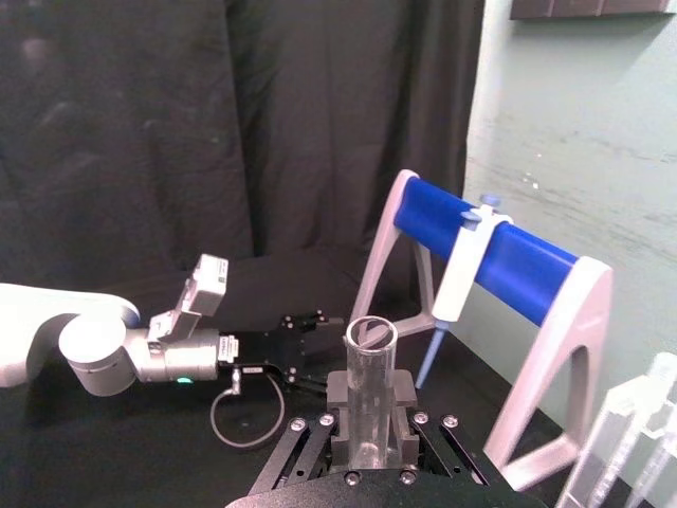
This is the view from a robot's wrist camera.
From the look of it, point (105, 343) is 41 centimeters from the camera.
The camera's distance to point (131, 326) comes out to 46 centimeters.
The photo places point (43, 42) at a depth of 61 centimeters.
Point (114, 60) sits 65 centimeters from the camera.
